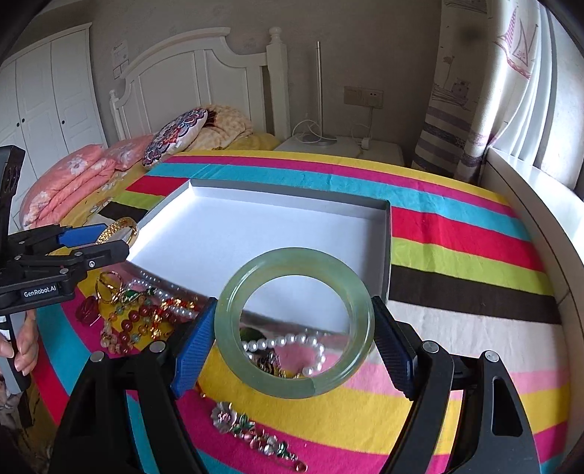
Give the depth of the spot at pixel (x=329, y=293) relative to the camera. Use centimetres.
Approx. 19.5 centimetres.
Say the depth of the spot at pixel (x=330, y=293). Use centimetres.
Approx. 19.5 centimetres.
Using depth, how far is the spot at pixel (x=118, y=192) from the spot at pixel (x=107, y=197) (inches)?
Approx. 2.7 inches.
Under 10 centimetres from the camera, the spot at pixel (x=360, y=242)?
No.
